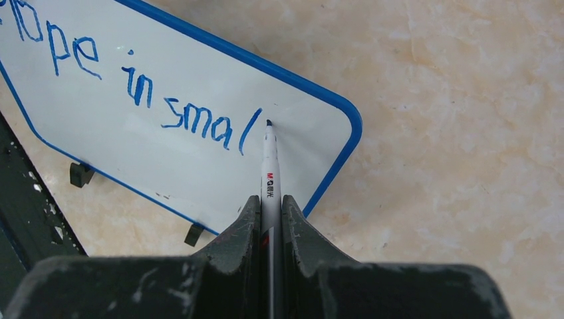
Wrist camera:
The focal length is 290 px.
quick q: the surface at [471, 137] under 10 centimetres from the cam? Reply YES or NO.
NO
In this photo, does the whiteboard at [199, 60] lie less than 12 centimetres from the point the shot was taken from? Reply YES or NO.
NO
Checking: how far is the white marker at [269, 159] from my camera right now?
about 15.4 centimetres
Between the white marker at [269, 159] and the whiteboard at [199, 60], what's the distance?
about 7.4 centimetres
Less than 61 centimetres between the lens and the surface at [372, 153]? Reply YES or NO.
YES
